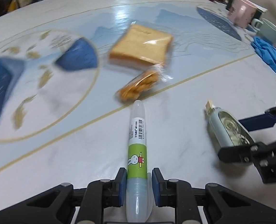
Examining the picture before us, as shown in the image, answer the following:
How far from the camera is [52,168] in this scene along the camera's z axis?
16.9 centimetres

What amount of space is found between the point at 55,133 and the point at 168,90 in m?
0.16

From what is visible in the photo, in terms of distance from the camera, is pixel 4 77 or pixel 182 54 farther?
pixel 182 54

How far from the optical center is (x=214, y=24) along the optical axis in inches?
17.36

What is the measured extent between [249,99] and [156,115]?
0.608 feet

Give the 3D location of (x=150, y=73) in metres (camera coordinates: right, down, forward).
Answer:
(0.016, -0.050, 0.227)

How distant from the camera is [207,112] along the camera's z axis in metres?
0.24

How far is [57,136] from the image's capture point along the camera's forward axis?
19.0cm

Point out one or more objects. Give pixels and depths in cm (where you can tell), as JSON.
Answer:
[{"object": "pale green mug", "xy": [270, 28], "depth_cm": 38.7}, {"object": "glue pen", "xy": [137, 147], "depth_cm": 17.0}, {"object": "clear bag", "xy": [140, 46]}, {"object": "round tabletop", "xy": [188, 137], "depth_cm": 21.3}, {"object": "pink mug", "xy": [241, 11], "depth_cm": 41.7}, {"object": "small clear packet", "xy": [138, 86]}]

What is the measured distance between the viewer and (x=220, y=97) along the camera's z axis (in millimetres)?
263

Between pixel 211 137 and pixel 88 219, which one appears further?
pixel 211 137

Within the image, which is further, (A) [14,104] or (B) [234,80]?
(B) [234,80]

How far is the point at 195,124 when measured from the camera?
0.23 metres

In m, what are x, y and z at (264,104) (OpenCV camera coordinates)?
(0.236, -0.019, 0.277)

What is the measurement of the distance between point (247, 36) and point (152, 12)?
309mm

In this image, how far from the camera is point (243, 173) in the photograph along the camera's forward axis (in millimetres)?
194

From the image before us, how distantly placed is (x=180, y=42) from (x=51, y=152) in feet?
0.99

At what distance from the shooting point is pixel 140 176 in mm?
150
